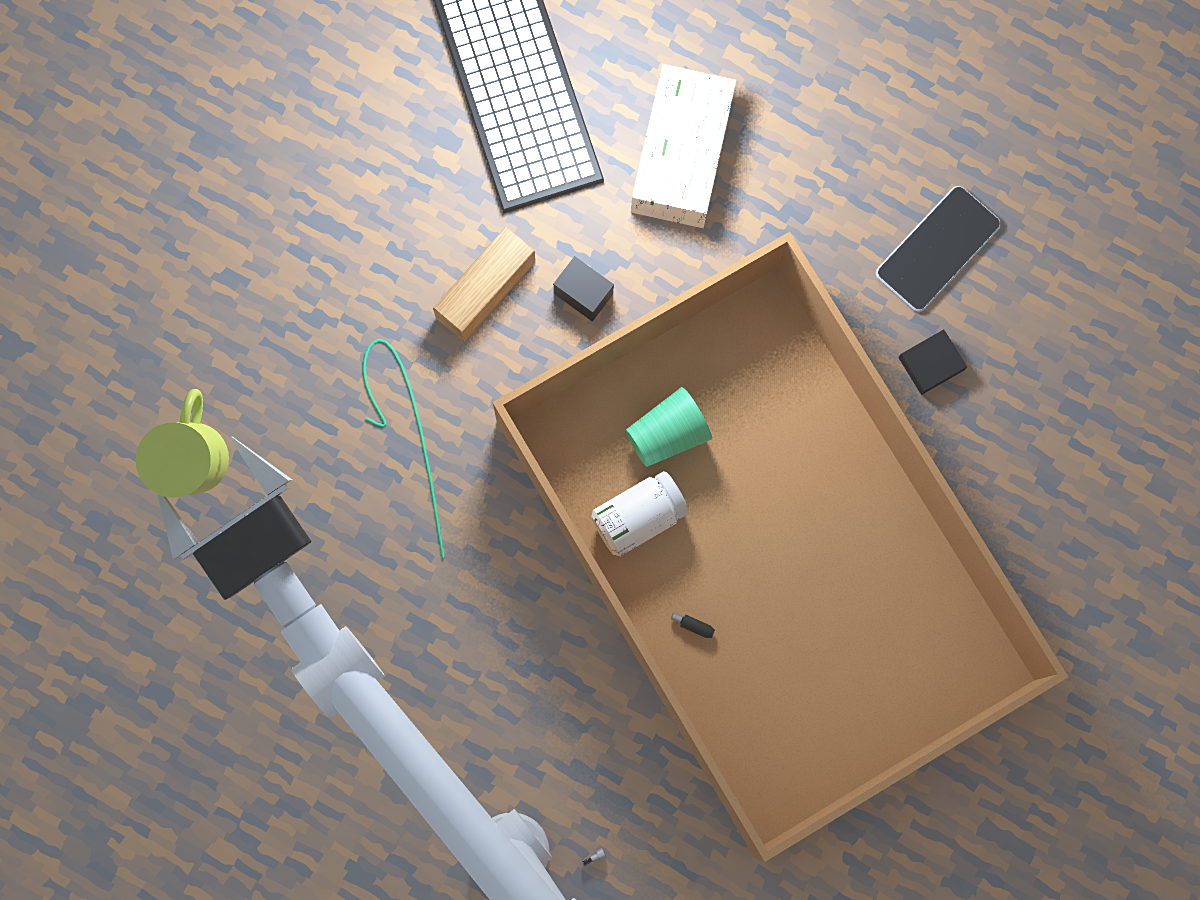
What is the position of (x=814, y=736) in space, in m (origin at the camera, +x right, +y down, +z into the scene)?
(0.252, 0.336, 2.352)

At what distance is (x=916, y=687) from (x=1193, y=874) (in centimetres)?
38.4

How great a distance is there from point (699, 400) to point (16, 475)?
0.823m

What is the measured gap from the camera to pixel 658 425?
2348 millimetres

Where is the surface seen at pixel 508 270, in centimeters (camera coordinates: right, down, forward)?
(-10.9, -21.4, 239.1)

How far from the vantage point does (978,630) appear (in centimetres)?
237.5

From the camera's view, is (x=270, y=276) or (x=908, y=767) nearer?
(x=908, y=767)

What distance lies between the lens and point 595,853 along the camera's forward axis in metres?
2.322

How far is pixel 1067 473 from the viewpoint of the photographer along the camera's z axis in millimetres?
2412

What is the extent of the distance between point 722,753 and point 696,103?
30.63 inches

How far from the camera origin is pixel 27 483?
7.860ft

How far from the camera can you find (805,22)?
8.225 feet

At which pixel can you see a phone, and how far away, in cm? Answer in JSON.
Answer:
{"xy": [938, 249], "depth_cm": 245.0}

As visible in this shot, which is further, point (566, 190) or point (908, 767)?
point (566, 190)

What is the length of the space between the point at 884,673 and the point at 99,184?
1122 mm

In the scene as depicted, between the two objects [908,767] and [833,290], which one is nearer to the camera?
[908,767]

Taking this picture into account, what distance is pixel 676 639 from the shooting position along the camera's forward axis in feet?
7.774

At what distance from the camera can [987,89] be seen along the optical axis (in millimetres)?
2495
